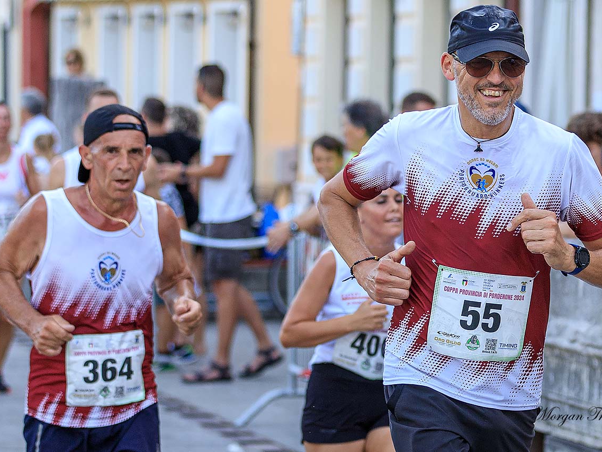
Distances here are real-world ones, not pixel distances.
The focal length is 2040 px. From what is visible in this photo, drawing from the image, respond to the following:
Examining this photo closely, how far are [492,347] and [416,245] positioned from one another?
433 millimetres

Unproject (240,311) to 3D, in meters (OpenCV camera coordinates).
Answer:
(-0.47, 0.67, 16.02)

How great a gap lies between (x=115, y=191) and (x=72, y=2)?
98.1 feet

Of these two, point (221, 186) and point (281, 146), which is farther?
point (281, 146)

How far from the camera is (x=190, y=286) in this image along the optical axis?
8.18m

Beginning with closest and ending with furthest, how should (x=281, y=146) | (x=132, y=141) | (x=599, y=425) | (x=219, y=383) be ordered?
(x=132, y=141) < (x=599, y=425) < (x=219, y=383) < (x=281, y=146)

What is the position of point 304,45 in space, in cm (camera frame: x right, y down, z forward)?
(4, -234, 2653)

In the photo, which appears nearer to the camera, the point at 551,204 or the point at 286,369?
the point at 551,204

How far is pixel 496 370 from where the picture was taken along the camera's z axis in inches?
245

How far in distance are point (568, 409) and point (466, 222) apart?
3.77 metres

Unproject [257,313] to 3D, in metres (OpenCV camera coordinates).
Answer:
(-0.33, 0.67, 15.68)

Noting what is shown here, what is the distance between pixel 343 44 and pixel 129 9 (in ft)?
33.2

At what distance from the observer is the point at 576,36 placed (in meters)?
17.8

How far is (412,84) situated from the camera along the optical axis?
22563 mm

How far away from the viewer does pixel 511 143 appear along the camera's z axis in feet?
20.3

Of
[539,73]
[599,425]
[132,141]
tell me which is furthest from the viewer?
[539,73]

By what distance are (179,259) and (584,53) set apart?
33.0 feet

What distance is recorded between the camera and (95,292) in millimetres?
7747

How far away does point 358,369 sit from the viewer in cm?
846

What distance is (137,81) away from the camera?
3489 cm

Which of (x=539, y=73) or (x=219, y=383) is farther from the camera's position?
(x=539, y=73)

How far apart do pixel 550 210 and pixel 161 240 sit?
230 centimetres

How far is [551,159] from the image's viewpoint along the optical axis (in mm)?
6212
